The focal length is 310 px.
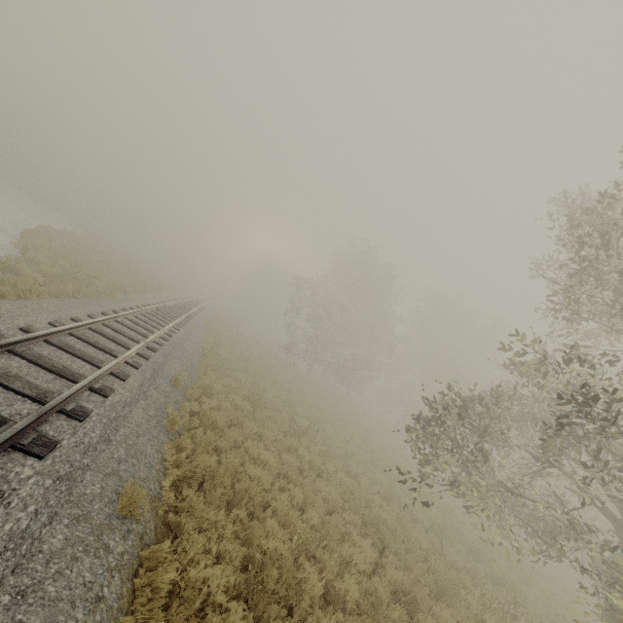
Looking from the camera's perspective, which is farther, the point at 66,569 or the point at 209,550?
the point at 209,550

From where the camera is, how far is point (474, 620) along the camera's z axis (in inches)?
306

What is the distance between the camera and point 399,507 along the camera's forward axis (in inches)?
496

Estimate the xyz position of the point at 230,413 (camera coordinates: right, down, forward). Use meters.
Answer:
(-2.64, 3.31, 10.13)

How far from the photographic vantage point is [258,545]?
18.9 ft

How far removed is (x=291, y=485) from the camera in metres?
8.23

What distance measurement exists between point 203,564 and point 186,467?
2.25m

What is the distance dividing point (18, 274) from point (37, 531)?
41.6ft

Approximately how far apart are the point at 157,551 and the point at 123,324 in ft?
31.8

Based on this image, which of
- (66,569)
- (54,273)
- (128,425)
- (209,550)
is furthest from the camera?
(54,273)

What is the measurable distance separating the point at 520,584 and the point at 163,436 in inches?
566

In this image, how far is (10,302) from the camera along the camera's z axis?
28.0 feet

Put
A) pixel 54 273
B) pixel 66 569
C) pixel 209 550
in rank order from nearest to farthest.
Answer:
pixel 66 569
pixel 209 550
pixel 54 273

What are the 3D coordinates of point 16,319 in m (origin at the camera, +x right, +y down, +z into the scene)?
(-7.16, 0.20, 7.55)

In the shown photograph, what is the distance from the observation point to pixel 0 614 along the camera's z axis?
267 centimetres

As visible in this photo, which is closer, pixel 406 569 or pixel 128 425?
pixel 128 425

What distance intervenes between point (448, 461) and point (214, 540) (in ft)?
20.9

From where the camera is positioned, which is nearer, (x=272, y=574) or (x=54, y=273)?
(x=272, y=574)

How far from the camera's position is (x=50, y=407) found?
4855 millimetres

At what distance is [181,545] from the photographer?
4.53 metres

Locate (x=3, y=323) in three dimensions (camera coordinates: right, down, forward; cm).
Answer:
(-687, 27, 695)
